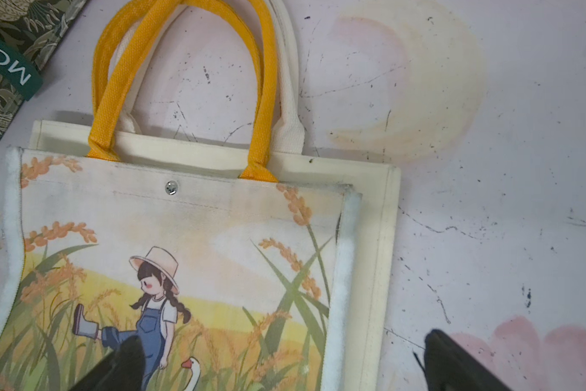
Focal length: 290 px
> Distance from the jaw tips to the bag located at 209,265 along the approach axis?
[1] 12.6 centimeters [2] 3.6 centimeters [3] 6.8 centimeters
[1]
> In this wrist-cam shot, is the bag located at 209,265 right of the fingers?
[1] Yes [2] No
[2]
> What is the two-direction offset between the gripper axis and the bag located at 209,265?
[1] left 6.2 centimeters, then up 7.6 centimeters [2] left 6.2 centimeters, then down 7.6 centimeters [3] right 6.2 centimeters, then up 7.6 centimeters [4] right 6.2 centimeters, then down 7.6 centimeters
[2]
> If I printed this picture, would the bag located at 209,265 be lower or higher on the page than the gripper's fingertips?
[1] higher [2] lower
[1]
